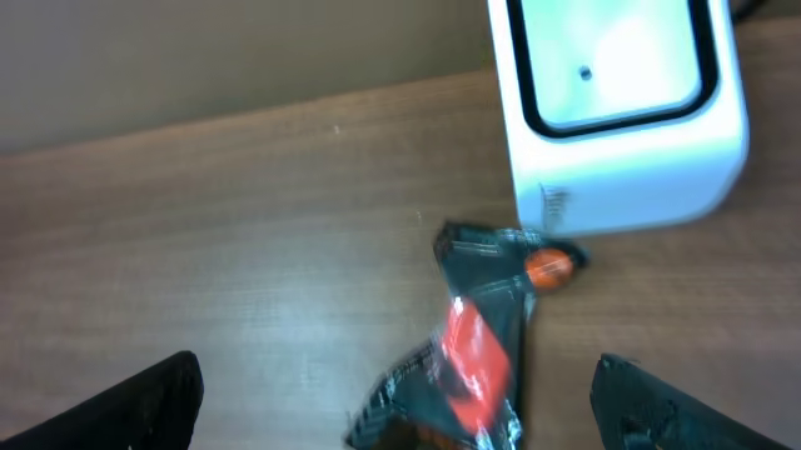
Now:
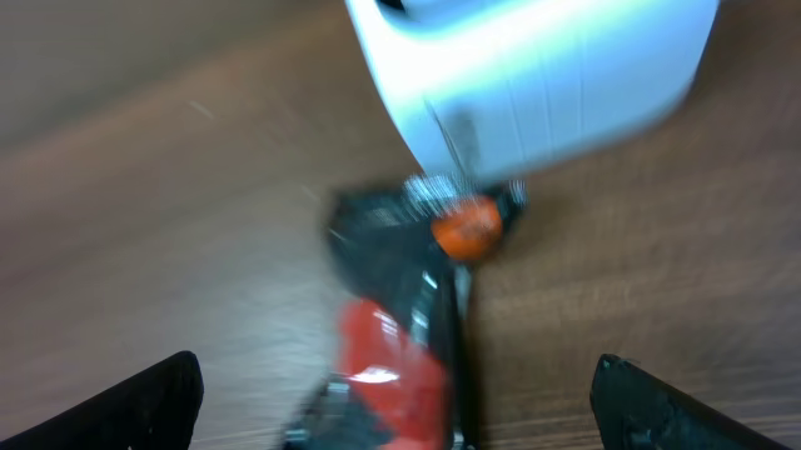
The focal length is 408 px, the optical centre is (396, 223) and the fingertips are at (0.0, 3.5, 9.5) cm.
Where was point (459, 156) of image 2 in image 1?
[546, 219]
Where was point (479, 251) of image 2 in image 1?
[553, 286]
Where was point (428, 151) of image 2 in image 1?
[529, 212]
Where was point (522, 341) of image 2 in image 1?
[563, 352]
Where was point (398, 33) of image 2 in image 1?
[537, 140]
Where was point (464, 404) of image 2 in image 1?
[517, 389]
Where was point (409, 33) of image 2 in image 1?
[543, 140]
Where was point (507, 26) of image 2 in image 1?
[606, 150]
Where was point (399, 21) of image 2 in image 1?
[540, 135]
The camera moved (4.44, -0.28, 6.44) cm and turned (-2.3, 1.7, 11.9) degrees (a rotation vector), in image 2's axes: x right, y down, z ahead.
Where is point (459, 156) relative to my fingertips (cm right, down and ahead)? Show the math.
Match in image 1: (546, 219)
Lens distortion: small
Without the rotation = (546, 219) rotated by (2.3, -1.7, -11.9) degrees = (527, 173)
Parallax in x = 527 - 459 = 68 px
Pixels from centre = 527 - 396 = 131 px
Depth = (focal length * move right - pixels from centre * move ahead) / parallax = (408 * 4.44 - 131 * 6.44) / 68 = (1811.52 - 843.64) / 68 = 967.88 / 68 = 14.2 cm
Right of the camera = (x - centre x) * depth / focal length = (459 - 396) * 14.2 / 408 = 2.2 cm
Down from the camera = (y - centre y) * depth / focal length = (156 - 223) * 14.2 / 408 = -2.3 cm
Offset = (right, down, depth) - fingertips = (2.2, -2.3, 14.2) - (0.0, 3.5, 9.5) = (2.2, -5.8, 4.7) cm
Would the fingertips close on that exact spot? no
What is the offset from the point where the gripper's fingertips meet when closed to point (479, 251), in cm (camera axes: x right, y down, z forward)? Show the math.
Match in image 1: (553, 286)
Lens distortion: small
Without the rotation = (553, 286) rotated by (2.3, -1.7, -11.9) degrees = (547, 237)
Parallax in x = 547 - 479 = 68 px
Pixels from centre = 547 - 396 = 151 px
Depth = (focal length * move right - pixels from centre * move ahead) / parallax = (408 * 4.44 - 151 * 6.44) / 68 = (1811.52 - 972.44) / 68 = 839.08 / 68 = 12.3 cm
Right of the camera = (x - centre x) * depth / focal length = (479 - 396) * 12.3 / 408 = 2.5 cm
Down from the camera = (y - centre y) * depth / focal length = (251 - 223) * 12.3 / 408 = 0.8 cm
Offset = (right, down, depth) - fingertips = (2.5, 0.8, 12.3) - (0.0, 3.5, 9.5) = (2.5, -2.7, 2.8) cm
Would the fingertips close on that exact spot? no
